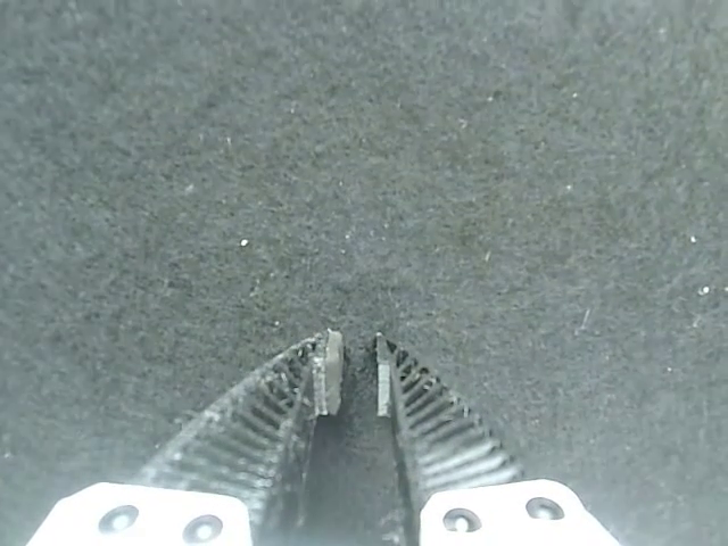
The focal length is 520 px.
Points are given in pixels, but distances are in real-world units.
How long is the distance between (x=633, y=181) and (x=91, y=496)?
0.141m

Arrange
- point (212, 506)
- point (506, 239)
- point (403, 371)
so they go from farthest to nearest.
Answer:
point (506, 239) → point (403, 371) → point (212, 506)

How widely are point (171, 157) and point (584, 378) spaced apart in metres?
0.128

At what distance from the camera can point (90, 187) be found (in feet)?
0.462

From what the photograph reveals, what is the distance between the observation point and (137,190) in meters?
0.141

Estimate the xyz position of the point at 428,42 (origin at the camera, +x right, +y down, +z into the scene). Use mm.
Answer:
(18, -60, 139)

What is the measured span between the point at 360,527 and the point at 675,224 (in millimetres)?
117

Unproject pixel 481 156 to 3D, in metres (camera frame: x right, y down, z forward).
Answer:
(0.033, -0.030, 0.141)

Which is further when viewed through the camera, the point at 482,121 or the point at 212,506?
the point at 482,121

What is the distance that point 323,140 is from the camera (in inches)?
5.55

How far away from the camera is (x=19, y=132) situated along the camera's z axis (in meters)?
0.139

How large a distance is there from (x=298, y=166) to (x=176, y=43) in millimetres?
46

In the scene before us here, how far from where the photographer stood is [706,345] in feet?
0.465

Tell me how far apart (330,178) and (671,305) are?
0.099 meters

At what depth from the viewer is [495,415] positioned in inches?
5.65

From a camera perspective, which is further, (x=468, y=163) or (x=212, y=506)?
(x=468, y=163)

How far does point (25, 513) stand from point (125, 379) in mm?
48

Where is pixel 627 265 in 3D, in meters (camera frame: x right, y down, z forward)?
(0.072, 0.000, 0.141)

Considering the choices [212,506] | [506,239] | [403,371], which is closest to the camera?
[212,506]

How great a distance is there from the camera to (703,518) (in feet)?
0.473

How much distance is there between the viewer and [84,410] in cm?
14.4

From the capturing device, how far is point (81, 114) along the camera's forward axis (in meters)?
0.140

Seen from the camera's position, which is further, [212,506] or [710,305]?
[710,305]
